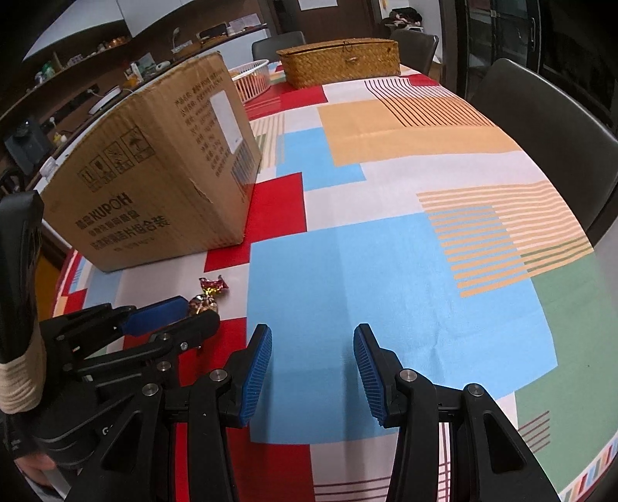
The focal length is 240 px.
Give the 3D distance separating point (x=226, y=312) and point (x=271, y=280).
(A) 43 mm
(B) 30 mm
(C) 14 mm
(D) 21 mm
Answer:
A
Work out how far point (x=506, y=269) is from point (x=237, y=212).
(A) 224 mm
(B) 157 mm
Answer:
A
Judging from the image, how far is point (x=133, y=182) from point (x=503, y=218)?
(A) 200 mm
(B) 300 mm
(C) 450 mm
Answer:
B
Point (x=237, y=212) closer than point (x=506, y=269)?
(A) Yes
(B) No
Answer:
B
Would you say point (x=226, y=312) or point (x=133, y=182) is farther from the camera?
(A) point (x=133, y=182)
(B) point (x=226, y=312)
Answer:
B
